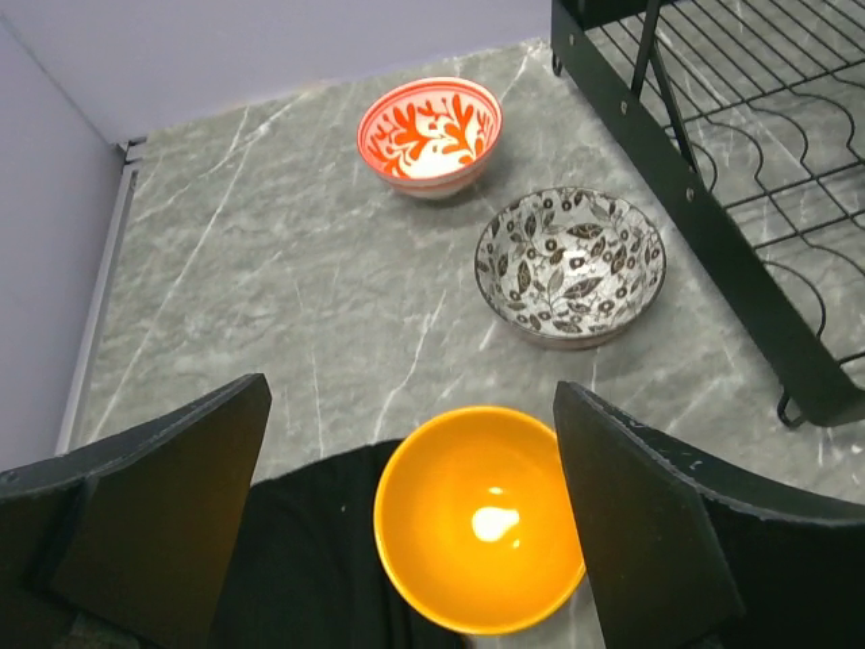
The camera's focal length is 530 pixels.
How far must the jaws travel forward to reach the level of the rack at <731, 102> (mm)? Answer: The rack at <731, 102> is 353mm ahead.
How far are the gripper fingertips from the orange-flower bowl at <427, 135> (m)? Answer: Something like 0.360m.
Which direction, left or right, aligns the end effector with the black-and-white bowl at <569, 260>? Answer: I'd say right.
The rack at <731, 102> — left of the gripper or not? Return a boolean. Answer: false
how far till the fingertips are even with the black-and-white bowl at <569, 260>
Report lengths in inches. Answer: 7.9in along the approach axis.
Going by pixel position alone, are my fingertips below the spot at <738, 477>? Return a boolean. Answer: False.
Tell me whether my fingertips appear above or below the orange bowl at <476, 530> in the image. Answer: The fingertips appear above the orange bowl at <476, 530> in the image.
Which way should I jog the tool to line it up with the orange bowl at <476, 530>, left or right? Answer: Should be right.
